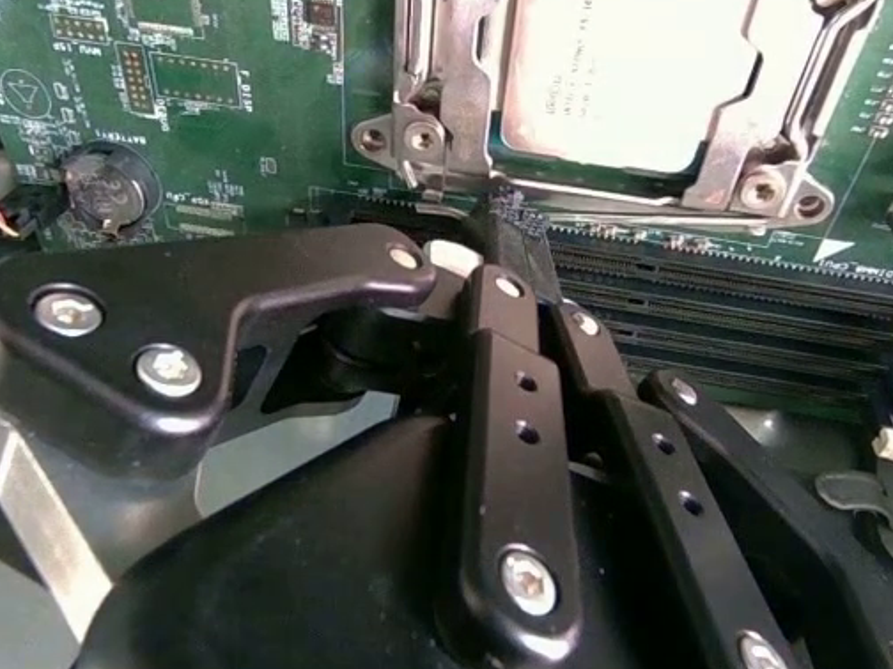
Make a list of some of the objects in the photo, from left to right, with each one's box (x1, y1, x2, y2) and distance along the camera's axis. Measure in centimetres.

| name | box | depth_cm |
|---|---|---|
| black memory slot | [597, 311, 884, 381] | 17.0 |
| black memory slot | [618, 343, 865, 405] | 17.7 |

